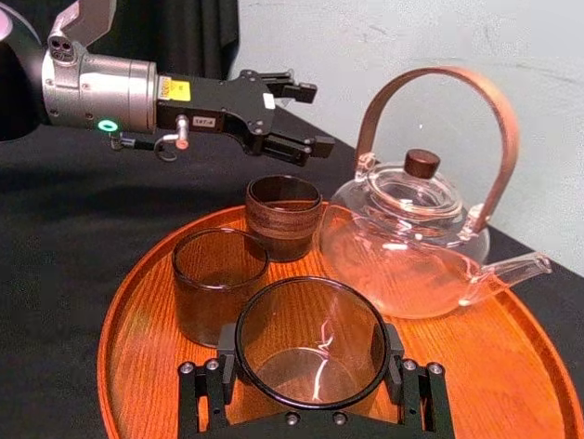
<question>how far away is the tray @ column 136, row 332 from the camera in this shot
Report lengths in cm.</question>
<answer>26.5</answer>
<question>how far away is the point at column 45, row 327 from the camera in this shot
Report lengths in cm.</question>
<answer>26.5</answer>
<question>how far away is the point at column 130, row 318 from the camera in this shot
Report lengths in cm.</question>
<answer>27.5</answer>
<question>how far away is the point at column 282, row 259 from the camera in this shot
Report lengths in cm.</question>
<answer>34.8</answer>
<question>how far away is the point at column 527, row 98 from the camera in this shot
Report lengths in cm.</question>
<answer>41.1</answer>
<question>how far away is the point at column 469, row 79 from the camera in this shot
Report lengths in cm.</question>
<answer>24.1</answer>
